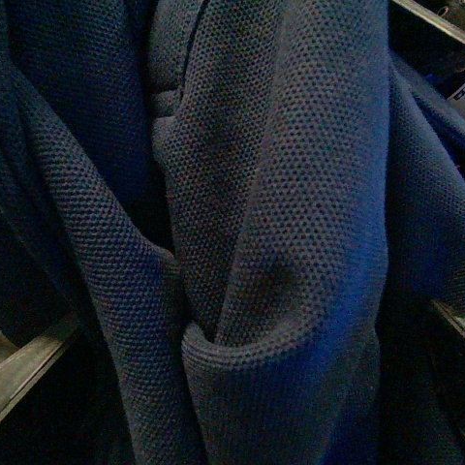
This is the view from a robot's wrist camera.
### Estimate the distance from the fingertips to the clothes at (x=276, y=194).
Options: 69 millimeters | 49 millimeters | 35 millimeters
49 millimeters

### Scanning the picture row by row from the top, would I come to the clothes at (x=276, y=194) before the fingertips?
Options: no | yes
yes

